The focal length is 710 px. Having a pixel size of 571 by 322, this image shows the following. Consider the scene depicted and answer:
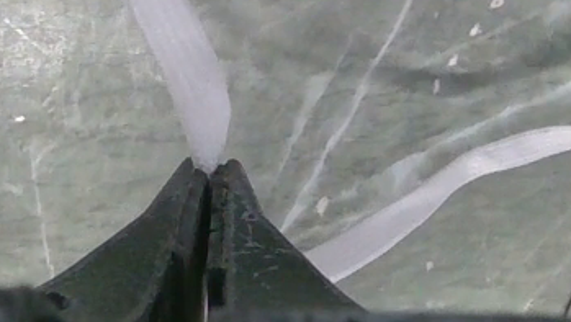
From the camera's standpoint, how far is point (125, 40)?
184 mm

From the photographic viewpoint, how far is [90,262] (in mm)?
90

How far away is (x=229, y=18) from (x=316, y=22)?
24 millimetres

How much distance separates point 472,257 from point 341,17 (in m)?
0.105

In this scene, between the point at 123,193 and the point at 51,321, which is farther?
the point at 123,193

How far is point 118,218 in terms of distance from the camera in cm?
21.7

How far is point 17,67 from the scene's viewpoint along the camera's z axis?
0.601 ft

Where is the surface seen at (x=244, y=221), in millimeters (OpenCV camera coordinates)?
(-6, 9, 105)

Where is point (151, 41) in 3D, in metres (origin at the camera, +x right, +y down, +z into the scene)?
(-0.035, -0.031, 0.182)

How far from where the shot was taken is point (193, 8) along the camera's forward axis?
0.597 feet

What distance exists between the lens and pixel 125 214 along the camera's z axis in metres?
0.216

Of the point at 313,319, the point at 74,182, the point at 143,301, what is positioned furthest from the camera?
the point at 74,182

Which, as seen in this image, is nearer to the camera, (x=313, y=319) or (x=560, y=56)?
(x=313, y=319)

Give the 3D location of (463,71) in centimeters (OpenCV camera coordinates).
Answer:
(5.2, -2.7, 20.7)

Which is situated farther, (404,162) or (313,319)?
(404,162)

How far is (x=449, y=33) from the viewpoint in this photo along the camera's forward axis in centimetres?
20.0

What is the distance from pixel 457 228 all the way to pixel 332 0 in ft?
0.313

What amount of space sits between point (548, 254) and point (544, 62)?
3.07 inches

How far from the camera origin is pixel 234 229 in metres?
0.102

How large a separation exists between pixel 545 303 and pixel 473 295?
0.101 feet

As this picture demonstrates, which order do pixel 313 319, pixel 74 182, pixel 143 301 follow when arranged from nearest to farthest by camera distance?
1. pixel 313 319
2. pixel 143 301
3. pixel 74 182

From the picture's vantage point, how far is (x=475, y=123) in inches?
8.63

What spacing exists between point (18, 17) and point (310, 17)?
7.7cm
